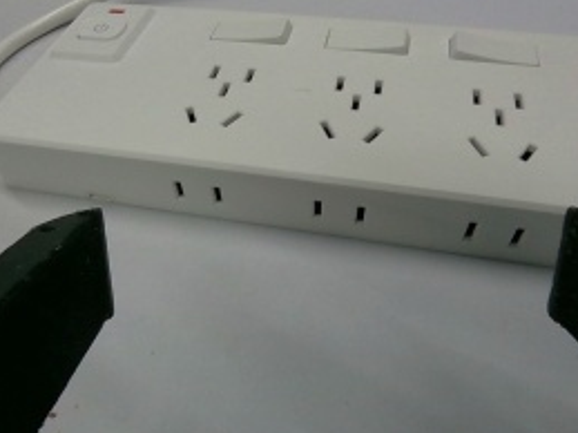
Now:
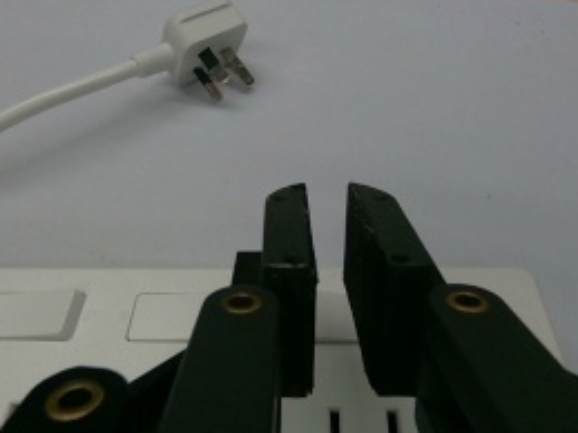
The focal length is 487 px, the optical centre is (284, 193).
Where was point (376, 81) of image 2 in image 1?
out of view
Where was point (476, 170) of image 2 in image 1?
out of view
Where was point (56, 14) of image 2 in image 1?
out of view
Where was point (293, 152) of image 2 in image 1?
out of view
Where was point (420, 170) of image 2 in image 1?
[540, 12]
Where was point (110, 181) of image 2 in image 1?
out of view
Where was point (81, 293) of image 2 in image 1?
[290, 22]
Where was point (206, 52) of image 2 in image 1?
out of view
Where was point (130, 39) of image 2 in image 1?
out of view
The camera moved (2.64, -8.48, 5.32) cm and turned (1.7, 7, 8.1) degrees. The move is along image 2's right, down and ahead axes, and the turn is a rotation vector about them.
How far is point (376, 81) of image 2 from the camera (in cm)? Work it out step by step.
Same point in image 1: out of view, so can't triangulate
Depth by eye ≈ 23.4 cm
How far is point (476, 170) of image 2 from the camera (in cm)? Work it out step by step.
Same point in image 1: out of view, so can't triangulate
Depth by eye ≈ 19.1 cm
